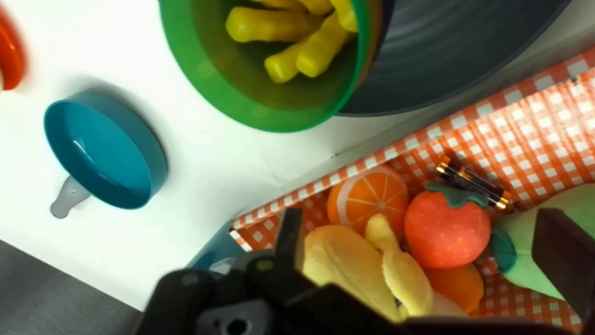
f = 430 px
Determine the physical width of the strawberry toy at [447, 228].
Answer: Approximately 5.1 centimetres.
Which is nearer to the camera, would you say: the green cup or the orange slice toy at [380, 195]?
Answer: Going with the green cup.
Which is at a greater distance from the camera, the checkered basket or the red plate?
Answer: The red plate is more distant.
